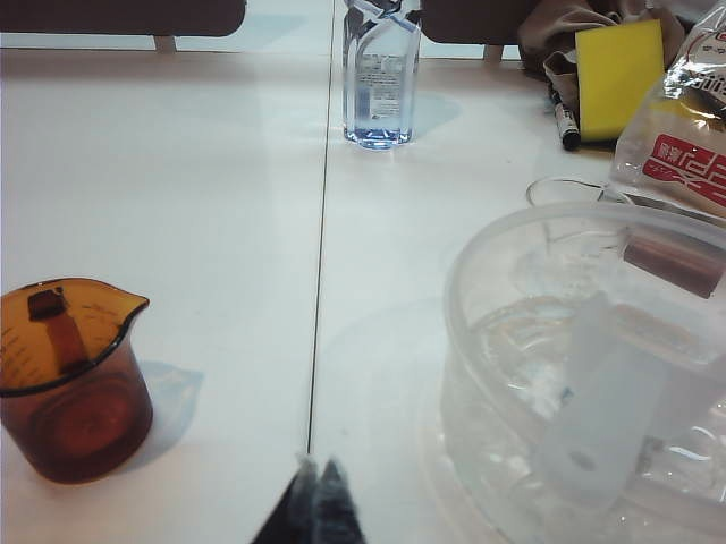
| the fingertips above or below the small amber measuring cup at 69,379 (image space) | below |
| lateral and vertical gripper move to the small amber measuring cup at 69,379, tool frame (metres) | left: 0.090 and down: 0.037 |
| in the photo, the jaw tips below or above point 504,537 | above |
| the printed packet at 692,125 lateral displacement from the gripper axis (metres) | right: 0.211 |
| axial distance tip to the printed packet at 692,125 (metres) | 0.274 |
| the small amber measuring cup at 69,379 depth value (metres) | 0.169 |
